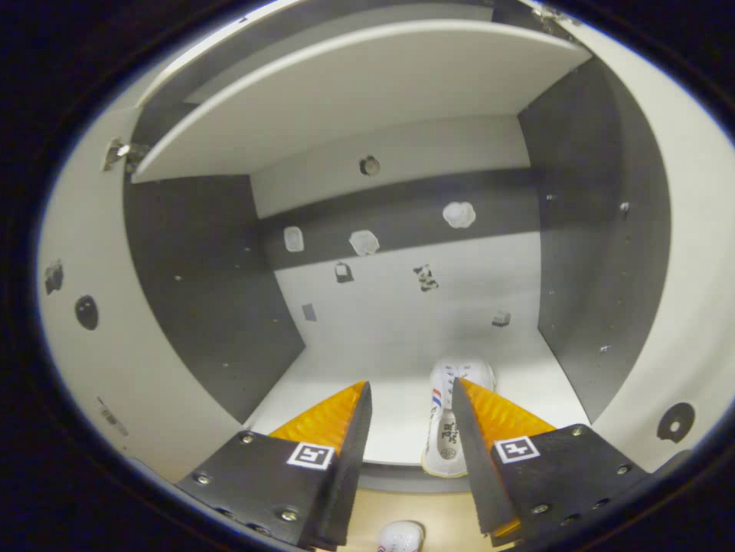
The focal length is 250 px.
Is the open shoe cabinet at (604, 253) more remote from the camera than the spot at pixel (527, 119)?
Nope.
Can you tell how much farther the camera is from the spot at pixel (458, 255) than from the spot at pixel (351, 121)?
9.5 cm.
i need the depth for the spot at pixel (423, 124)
32.9 cm.
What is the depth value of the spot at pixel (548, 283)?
32.3 cm.
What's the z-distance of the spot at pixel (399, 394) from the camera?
34.4 cm.
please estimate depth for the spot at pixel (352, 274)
45.2 cm.
